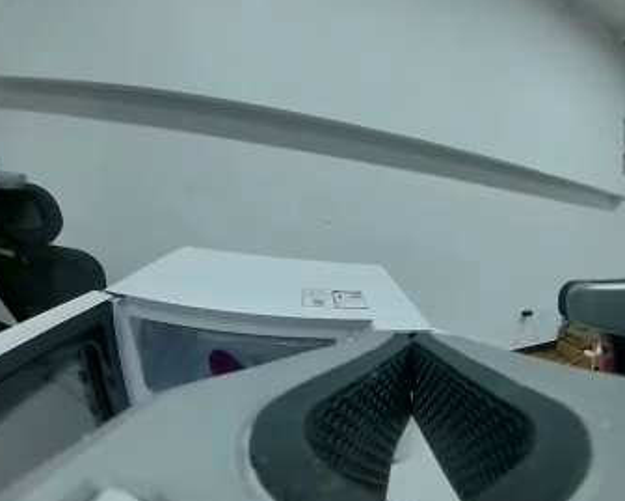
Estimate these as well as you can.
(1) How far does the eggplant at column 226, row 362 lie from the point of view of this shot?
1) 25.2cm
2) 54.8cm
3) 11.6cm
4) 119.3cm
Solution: 2)
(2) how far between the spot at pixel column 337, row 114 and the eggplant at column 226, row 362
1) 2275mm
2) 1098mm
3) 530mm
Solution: 2)
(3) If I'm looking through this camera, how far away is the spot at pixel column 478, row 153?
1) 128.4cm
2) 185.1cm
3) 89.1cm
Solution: 1)
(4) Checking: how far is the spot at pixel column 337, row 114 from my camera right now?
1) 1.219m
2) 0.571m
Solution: 1)
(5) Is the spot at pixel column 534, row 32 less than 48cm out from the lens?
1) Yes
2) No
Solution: 2)
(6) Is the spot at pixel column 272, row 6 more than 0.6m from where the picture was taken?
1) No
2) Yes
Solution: 2)
